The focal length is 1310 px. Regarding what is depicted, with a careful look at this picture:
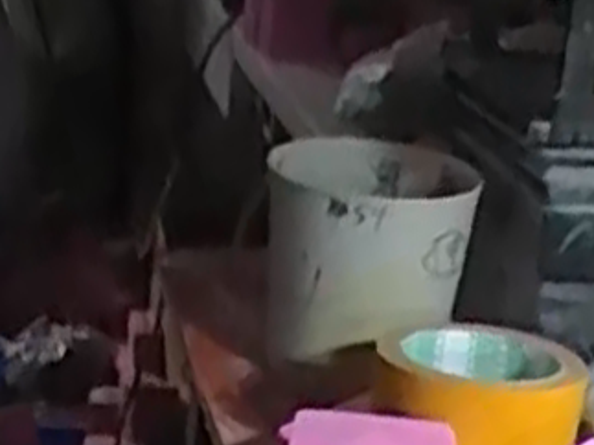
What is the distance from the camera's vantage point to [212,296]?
0.812m

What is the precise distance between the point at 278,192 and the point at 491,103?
0.495ft

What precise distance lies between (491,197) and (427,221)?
40mm

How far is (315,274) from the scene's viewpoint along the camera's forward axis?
68.6cm

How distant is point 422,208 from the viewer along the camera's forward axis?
0.676 m

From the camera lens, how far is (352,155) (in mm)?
760

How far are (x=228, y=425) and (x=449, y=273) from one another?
0.141m

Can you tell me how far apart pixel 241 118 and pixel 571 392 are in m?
1.141

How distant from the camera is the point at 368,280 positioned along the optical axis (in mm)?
669

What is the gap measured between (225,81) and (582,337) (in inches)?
40.96

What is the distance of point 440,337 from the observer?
0.639 m

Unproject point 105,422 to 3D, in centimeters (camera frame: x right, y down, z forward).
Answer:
(-27.0, 28.2, 185.0)

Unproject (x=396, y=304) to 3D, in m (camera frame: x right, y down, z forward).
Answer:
(0.051, 0.042, 0.677)

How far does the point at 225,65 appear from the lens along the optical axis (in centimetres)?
163.0

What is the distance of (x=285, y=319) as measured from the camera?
0.717 metres

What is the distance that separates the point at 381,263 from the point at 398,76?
1.459 feet

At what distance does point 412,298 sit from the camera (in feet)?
2.223

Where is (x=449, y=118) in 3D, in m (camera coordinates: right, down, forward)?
(0.100, -0.068, 0.868)
